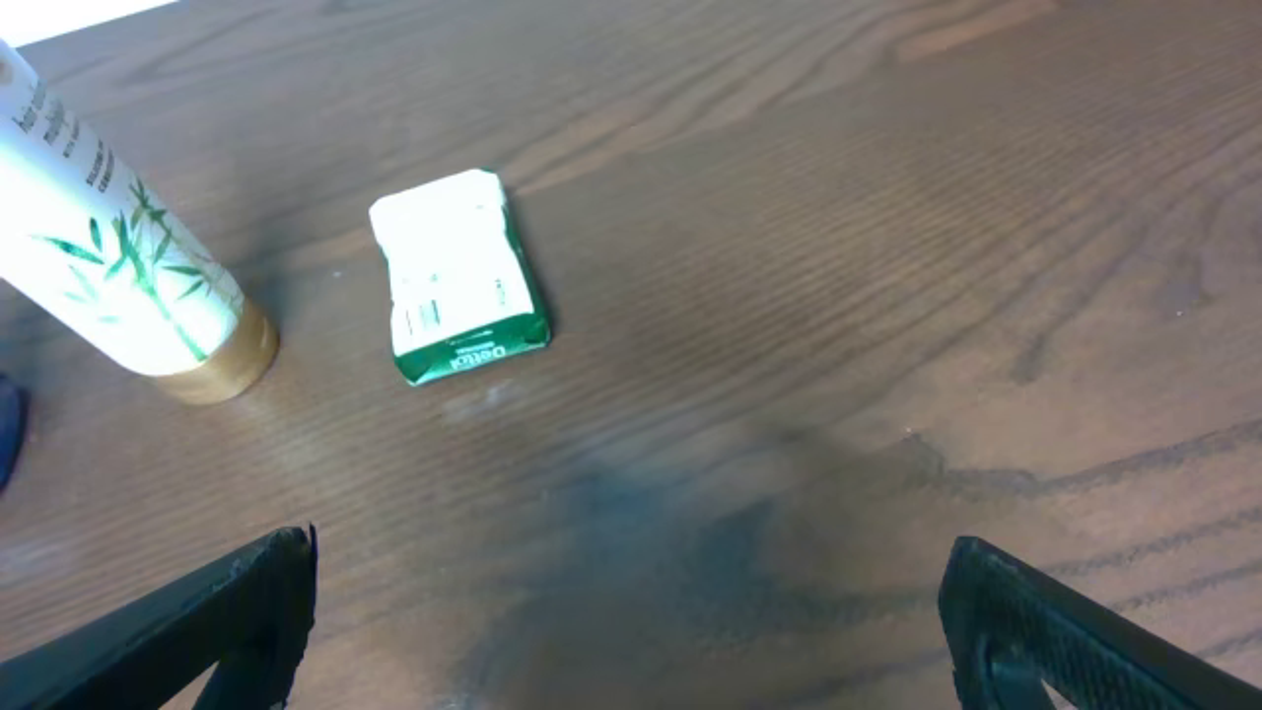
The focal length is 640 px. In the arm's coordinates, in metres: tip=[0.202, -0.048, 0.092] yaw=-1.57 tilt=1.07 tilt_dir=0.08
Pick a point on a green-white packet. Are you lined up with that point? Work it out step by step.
Green-white packet: at (458, 279)
Spot straight below the gripper: (679, 697)
Gap right in the image ≈ -0.076 m
Gap up in the image ≈ 0.138 m
Image right, in the arm's axes = (cos(yaw), sin(yaw)) = (cos(-1.57), sin(-1.57)) = (0.001, -1.000)
Image up, in the arm's axes = (-sin(yaw), cos(yaw)) = (1.000, 0.001)
Move = gap right × image right + gap up × image up = -0.076 × (0.001, -1.000) + 0.138 × (1.000, 0.001) = (0.138, 0.076) m
New position = tip + move = (0.202, -0.048) + (0.138, 0.076) = (0.340, 0.028) m
Distance to move = √(0.138² + 0.076²) = 0.158 m
Lined up (within 0.02 m)? 0.158 ≥ 0.02, so no
